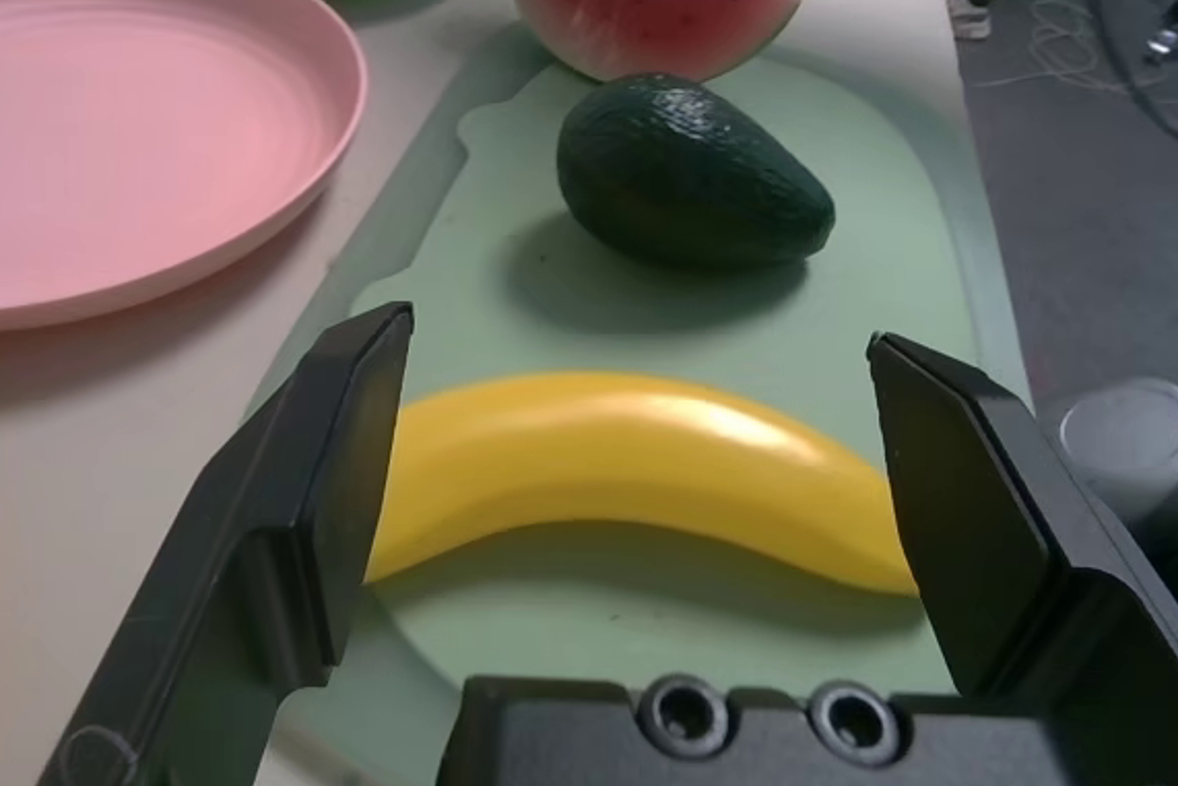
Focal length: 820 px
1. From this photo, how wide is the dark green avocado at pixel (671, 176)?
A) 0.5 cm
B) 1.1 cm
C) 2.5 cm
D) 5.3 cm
D)
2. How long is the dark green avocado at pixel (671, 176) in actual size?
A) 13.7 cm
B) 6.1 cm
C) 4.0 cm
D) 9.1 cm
D)
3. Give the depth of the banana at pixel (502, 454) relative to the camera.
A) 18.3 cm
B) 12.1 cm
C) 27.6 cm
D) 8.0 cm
A)
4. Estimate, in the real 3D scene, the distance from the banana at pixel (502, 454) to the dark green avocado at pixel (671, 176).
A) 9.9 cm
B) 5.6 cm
A)
